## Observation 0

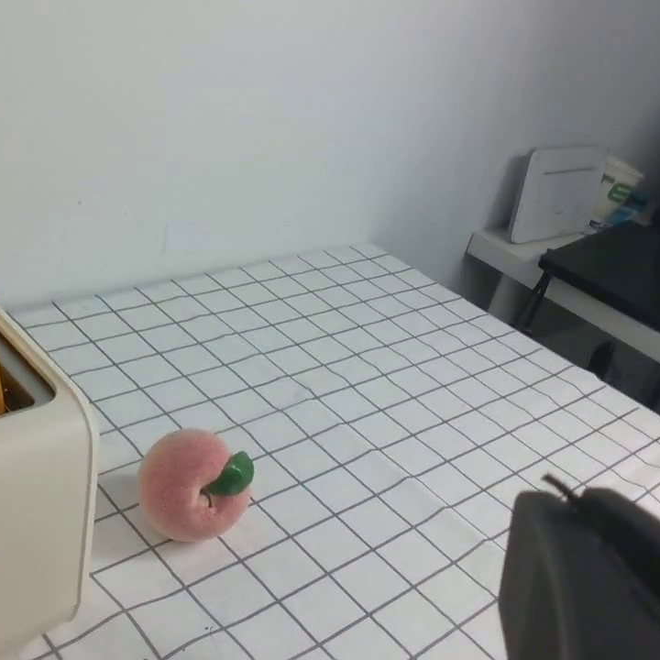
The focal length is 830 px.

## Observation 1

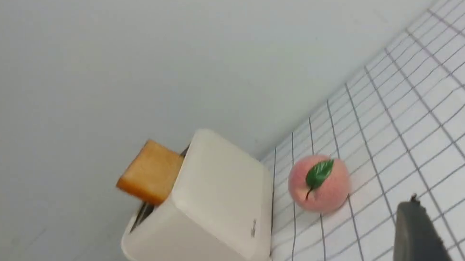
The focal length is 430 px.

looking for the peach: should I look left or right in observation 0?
left
